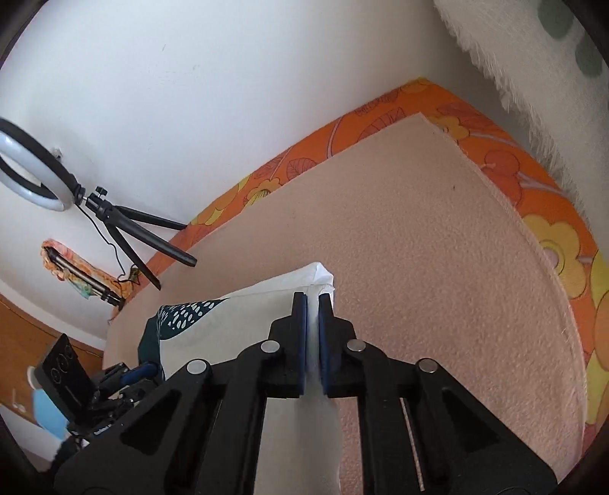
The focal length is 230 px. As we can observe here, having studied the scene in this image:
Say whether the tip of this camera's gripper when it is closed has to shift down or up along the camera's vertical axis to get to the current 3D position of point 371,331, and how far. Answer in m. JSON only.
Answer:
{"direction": "down", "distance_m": 0.026}

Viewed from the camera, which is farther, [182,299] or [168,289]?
[168,289]

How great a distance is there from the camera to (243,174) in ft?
1.134

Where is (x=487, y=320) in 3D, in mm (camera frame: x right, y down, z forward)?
(110, 49, 104)

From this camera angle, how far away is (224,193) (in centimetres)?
37.0

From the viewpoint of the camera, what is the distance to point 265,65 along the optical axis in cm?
22.0

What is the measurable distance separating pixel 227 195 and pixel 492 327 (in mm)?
387

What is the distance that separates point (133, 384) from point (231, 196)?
320 millimetres

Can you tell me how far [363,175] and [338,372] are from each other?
0.197m

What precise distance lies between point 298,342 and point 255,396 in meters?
0.032

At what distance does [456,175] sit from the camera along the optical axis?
16.3cm

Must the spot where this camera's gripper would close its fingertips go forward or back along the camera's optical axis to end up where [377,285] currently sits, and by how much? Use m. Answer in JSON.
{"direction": "forward", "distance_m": 0.033}

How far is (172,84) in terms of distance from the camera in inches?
8.43

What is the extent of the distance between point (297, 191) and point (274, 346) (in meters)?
0.223

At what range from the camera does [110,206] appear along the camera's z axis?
27.1cm

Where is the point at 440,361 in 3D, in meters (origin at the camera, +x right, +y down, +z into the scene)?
(0.081, 0.073, 0.110)

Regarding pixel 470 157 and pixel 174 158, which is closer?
pixel 470 157

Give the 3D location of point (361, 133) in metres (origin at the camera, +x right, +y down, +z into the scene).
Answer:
(0.068, -0.132, 0.266)

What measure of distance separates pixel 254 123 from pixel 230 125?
0.110 feet

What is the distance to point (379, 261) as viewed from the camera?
17.1cm

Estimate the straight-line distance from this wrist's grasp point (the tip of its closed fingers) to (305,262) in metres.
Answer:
0.084

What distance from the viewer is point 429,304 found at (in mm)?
134

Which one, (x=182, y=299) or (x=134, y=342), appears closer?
(x=182, y=299)

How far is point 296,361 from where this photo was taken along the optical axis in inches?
2.95

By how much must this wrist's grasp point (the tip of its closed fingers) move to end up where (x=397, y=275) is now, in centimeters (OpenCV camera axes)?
(6.4, -1.1, 2.8)

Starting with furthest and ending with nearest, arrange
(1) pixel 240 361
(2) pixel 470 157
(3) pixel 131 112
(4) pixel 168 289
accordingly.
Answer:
(4) pixel 168 289 → (3) pixel 131 112 → (2) pixel 470 157 → (1) pixel 240 361

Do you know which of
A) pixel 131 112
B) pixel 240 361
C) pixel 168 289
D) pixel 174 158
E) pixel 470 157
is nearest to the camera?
pixel 240 361
